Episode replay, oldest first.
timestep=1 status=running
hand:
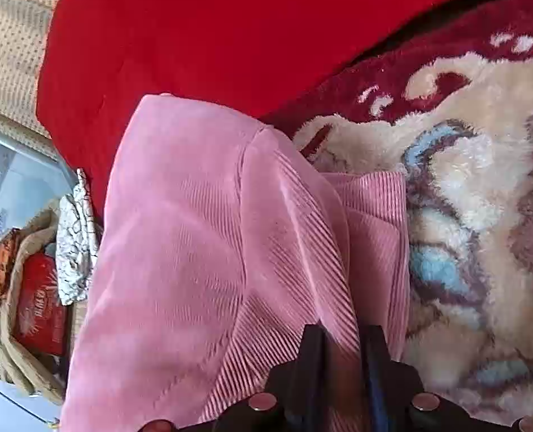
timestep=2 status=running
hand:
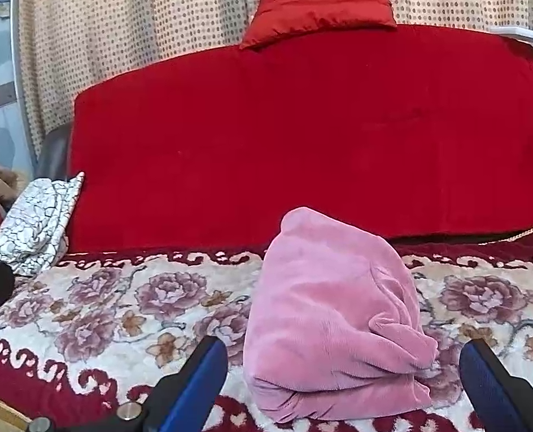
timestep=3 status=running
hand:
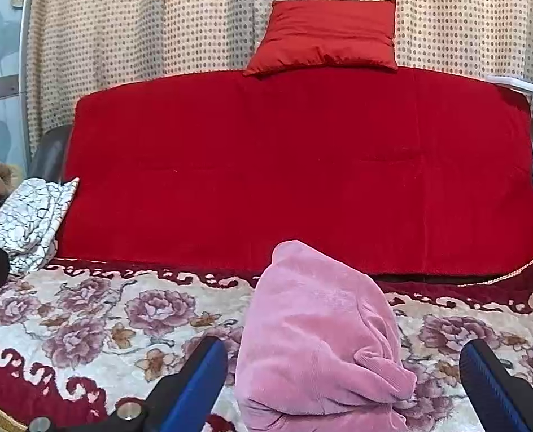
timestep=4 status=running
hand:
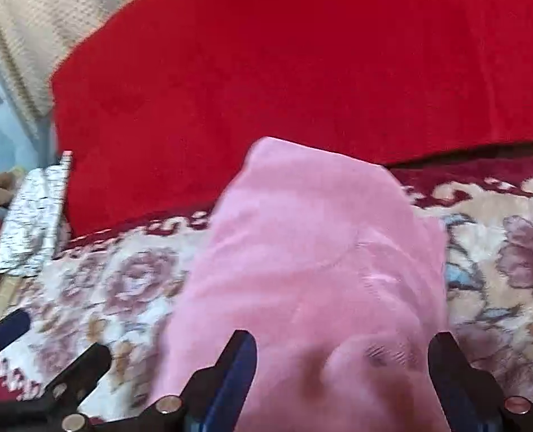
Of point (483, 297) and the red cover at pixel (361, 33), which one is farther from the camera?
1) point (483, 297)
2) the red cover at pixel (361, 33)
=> 2
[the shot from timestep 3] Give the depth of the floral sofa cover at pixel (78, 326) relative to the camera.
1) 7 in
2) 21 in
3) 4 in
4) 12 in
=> 2
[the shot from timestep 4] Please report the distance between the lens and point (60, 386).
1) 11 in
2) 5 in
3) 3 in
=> 2
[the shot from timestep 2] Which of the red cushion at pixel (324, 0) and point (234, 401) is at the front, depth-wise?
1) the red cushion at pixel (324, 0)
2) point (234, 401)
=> 2
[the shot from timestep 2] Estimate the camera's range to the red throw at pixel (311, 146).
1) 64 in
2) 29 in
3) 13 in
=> 2
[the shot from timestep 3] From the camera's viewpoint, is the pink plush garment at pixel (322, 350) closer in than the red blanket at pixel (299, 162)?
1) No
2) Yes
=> 2
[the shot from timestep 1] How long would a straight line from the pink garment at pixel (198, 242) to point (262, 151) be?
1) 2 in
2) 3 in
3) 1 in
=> 1
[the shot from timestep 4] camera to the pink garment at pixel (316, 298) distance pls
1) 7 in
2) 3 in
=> 1
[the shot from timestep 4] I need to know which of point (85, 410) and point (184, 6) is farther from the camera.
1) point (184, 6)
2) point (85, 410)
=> 1
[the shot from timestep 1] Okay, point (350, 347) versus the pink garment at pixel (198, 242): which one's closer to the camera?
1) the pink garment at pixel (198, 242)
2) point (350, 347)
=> 2
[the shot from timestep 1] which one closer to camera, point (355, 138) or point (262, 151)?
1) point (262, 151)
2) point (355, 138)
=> 1
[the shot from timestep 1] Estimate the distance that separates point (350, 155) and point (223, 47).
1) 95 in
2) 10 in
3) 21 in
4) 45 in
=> 2
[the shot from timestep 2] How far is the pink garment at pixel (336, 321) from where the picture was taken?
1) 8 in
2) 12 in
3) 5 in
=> 2
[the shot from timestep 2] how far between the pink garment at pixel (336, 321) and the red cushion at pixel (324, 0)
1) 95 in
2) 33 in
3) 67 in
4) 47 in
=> 2
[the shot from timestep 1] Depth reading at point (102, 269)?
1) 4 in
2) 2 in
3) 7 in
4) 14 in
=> 3
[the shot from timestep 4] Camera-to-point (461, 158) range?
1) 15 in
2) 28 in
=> 1
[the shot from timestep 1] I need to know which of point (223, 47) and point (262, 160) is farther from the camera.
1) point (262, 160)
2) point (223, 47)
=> 2
